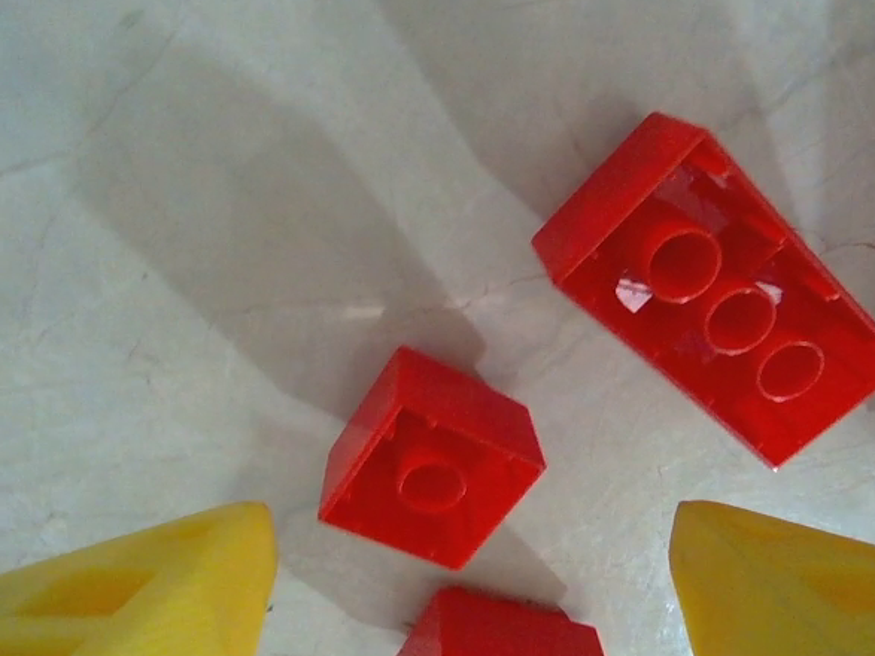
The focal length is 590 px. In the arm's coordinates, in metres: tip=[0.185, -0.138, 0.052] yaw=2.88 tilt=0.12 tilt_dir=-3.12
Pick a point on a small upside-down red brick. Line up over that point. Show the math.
Small upside-down red brick: at (433, 458)
Spot straight below the gripper: (461, 462)
Error right in the image ~ -0.005 m
Error up in the image ~ 0.003 m
Image right, in the arm's axes = (cos(yaw), sin(yaw)) = (cos(2.88), sin(2.88)) = (-0.966, 0.259)
Image up, in the arm's axes = (-sin(yaw), cos(yaw)) = (-0.259, -0.966)
Move = error right * image right + error up * image up = -0.005 * (-0.966, 0.259) + 0.003 * (-0.259, -0.966) = (0.004, -0.004) m
Goal = tip + move = (0.185, -0.138) + (0.004, -0.004) = (0.189, -0.142) m
Distance to move = sqrt(0.004**2 + (-0.004)**2) = 0.006 m
Lined up before the move (within 0.02 m)? 0.006 < 0.02, so yes
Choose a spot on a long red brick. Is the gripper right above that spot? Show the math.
Long red brick: at (723, 309)
Spot straight below the gripper: (461, 462)
Error right in the image ~ 0.046 m
Error up in the image ~ 0.029 m
Image right, in the arm's axes = (cos(yaw), sin(yaw)) = (cos(2.88), sin(2.88)) = (-0.966, 0.259)
Image up, in the arm's axes = (-sin(yaw), cos(yaw)) = (-0.259, -0.966)
Move = error right * image right + error up * image up = 0.046 * (-0.966, 0.259) + 0.029 * (-0.259, -0.966) = (-0.052, -0.016) m
Goal = tip + move = (0.185, -0.138) + (-0.052, -0.016) = (0.133, -0.154) m
Distance to move = sqrt((-0.052)**2 + (-0.016)**2) = 0.054 m
Lined up (within 0.02 m)? 0.054 >= 0.02, so no
